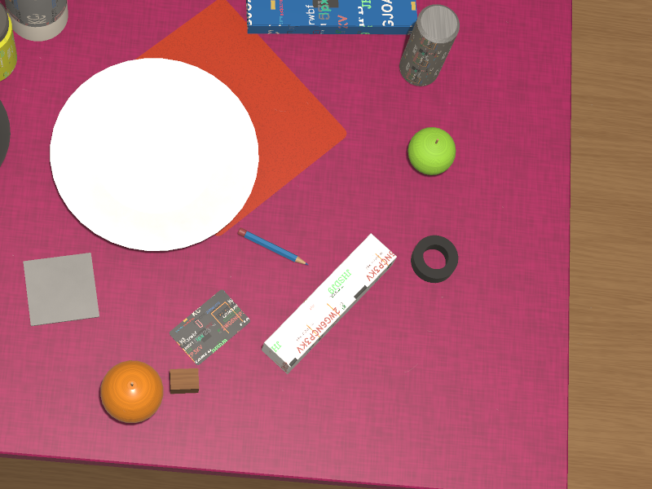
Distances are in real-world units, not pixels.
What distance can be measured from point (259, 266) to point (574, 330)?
970 mm

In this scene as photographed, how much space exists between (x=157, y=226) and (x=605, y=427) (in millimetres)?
1091

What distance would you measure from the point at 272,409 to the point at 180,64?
0.453m

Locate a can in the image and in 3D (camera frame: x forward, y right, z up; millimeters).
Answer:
[429,45], at (1793, 126, 244)

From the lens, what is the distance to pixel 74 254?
177.5cm

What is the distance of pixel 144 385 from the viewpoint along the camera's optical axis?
5.484 ft

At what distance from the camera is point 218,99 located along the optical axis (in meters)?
1.848

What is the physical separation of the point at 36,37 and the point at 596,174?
4.031 ft

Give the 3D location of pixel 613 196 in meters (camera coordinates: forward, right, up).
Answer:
(2.701, 0.530, 0.088)

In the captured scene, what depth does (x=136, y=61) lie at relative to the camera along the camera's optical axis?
1.844 metres

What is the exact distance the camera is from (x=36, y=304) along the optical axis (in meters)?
1.749

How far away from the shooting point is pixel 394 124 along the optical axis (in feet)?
6.185

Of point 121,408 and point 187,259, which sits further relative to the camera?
point 187,259

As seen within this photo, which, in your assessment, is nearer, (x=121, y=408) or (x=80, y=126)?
(x=121, y=408)

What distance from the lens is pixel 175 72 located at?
1.851 meters

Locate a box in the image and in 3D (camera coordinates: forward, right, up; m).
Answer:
(328,303), at (1.758, 0.003, -0.071)

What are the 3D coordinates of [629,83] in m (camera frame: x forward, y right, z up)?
(2.779, 0.577, 0.306)

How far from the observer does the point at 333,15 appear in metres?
1.897

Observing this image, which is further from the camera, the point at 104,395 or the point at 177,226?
the point at 177,226
